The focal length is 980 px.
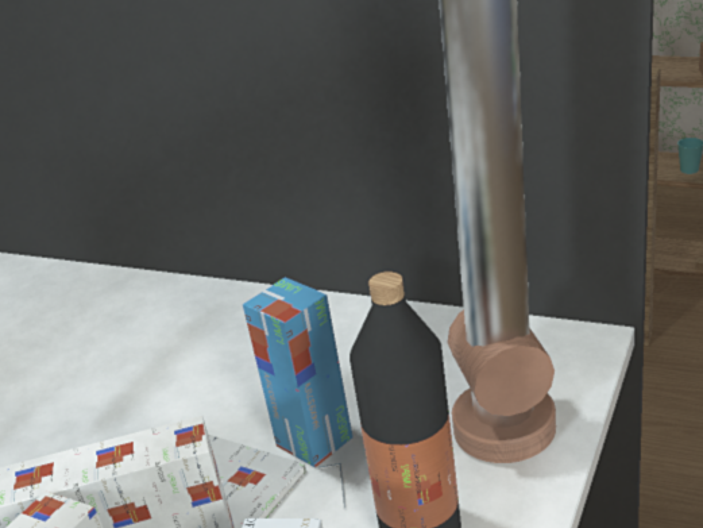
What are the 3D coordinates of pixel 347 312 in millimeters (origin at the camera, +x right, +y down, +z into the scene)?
(-6, 70, 1413)

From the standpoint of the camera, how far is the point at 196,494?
3.001ft

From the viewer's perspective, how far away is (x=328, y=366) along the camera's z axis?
1104 millimetres

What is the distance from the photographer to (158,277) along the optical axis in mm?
1578

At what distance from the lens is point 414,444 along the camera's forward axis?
3.008 ft

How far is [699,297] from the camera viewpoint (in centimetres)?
267.3

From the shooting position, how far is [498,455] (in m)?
1.087

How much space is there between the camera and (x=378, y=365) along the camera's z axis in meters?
0.881

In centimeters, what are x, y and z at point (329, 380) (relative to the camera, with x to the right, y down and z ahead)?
(-2.4, 13.2, 111.2)

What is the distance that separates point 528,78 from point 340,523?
0.561m

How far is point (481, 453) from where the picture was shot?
109.5 centimetres

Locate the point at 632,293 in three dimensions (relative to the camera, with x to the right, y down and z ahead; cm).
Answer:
(36.7, 3.9, 125.8)

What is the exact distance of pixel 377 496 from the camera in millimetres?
978
